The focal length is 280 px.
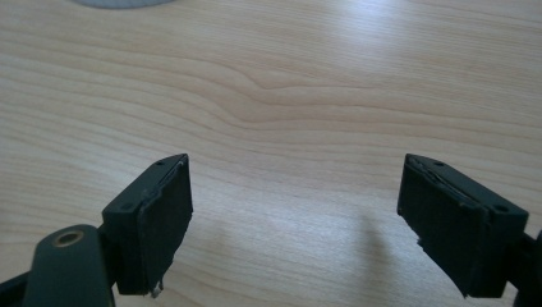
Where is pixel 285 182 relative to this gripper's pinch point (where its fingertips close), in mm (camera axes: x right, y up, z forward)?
(-2, -7, 16)

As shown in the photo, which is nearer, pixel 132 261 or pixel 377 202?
pixel 132 261

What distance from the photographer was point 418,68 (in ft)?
0.527

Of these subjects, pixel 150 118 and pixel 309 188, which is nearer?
pixel 309 188

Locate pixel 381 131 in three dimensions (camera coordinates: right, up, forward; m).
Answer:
(0.056, 0.011, 0.140)

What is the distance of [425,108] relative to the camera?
0.146 metres

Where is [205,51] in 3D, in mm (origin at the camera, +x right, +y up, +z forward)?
(-41, 64, 175)

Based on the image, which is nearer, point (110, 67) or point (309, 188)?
point (309, 188)

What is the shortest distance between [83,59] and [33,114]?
0.046m

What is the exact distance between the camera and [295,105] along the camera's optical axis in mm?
151

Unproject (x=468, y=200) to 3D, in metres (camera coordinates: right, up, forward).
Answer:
(0.047, -0.011, 0.065)

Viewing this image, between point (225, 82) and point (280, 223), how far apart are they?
8.8 cm

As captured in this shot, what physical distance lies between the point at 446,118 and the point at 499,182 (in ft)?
0.125

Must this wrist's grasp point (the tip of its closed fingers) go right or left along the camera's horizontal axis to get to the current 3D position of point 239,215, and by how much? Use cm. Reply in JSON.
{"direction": "left", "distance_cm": 2.2}

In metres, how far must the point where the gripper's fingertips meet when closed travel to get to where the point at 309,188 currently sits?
0.019

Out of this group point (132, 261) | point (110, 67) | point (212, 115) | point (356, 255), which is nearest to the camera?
point (132, 261)

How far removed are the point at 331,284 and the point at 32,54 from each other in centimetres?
22.7

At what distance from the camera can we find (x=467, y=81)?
0.507 ft

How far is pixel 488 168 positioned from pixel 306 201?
8.7cm

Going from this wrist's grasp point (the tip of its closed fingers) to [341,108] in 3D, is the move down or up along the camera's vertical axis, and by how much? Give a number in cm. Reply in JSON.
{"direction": "up", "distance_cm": 3.1}

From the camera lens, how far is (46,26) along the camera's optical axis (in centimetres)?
19.7

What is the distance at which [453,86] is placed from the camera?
0.503ft

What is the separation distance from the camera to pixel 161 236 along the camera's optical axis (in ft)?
0.236

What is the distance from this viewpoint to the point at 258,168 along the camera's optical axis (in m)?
0.133

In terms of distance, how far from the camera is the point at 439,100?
0.149 meters

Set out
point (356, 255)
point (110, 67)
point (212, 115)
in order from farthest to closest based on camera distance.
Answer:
point (110, 67) → point (212, 115) → point (356, 255)

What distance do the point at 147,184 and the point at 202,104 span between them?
0.088m
